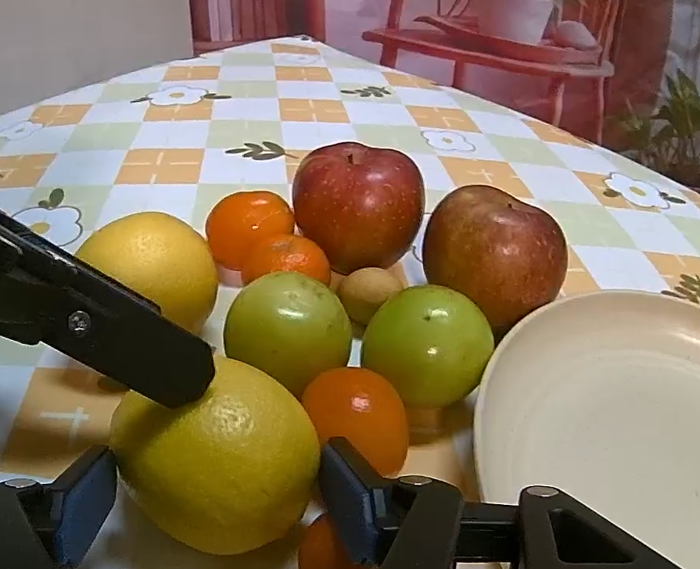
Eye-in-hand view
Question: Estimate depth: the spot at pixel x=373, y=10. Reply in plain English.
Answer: About 0.874m from the camera.

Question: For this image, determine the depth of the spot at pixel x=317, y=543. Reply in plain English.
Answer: The camera is 0.131m from the spot at pixel x=317, y=543.

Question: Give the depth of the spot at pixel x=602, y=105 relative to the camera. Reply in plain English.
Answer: Roughly 0.991m from the viewpoint.

